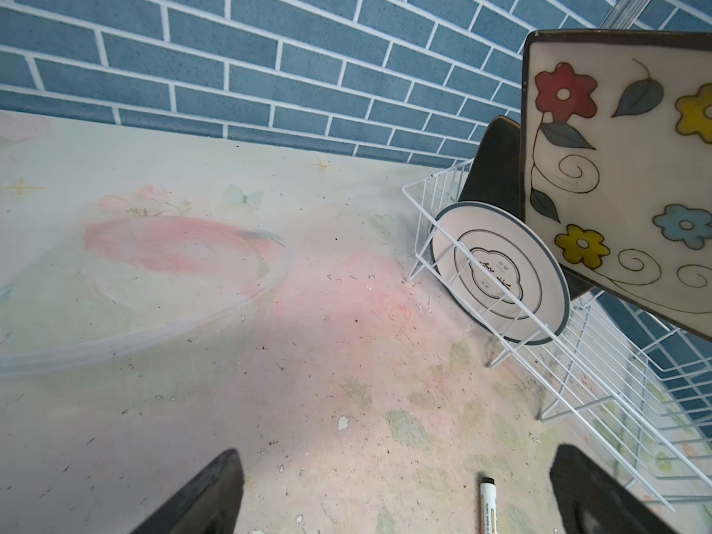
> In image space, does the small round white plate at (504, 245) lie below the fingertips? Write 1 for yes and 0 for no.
0.
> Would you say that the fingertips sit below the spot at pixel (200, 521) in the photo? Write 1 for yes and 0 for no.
0.
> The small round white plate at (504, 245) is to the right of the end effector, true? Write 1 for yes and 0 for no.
1
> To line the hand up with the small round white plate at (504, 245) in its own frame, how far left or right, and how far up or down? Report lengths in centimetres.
Move 11.8cm to the right and 3.5cm down.
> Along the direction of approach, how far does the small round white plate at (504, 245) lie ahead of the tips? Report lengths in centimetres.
Something like 24.8cm.
